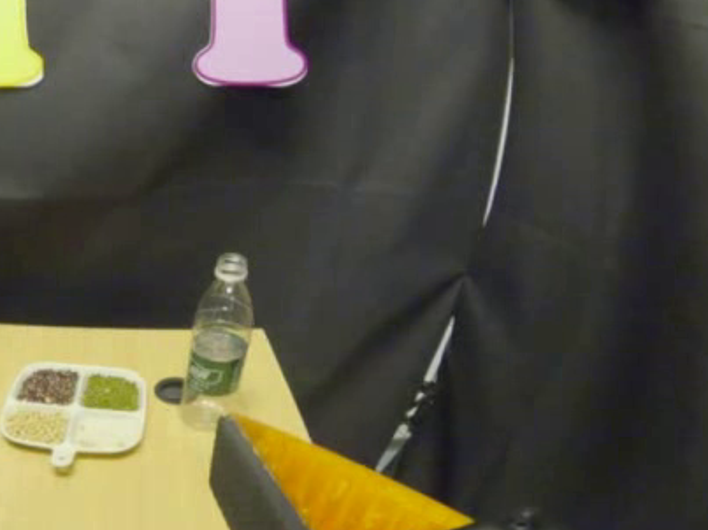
Can you measure the point at [2, 443] to the point at [190, 404], in centimetres? Round it.
=> 21
Work out how far the point at [434, 160] is from the camera's viewpoint. I need it in centimetres. Round it.
=> 90
Given 40 centimetres, is the point at [498, 443] nearer the camera than that? True or false?
=> false
Guess how far the point at [123, 202] is from the lens. I need it in centimetres. Round it.
=> 72
